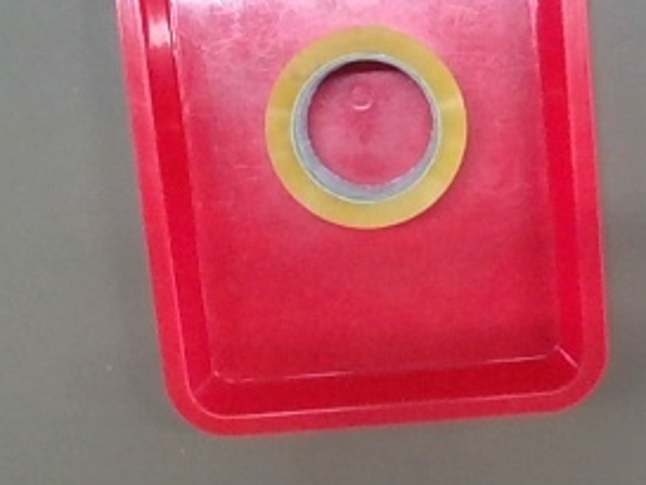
What's the camera depth reading for point (162, 228)? Answer in mm. Number only.
547

Point (69, 143) from point (223, 117), distance? Answer in mm. Number only.
98

Find the distance between point (166, 417) and the camera. Answer in mm. Number only.
600

Measure point (162, 228) to point (166, 417), straight line. Answer in mm. Number only.
132

depth of point (247, 320)
Answer in mm. Number only.
582

How far back from the lens is point (69, 143)? Answer in mm. Number only.
574

What is the depth value of point (289, 10)? Answer in mm. Number only.
544

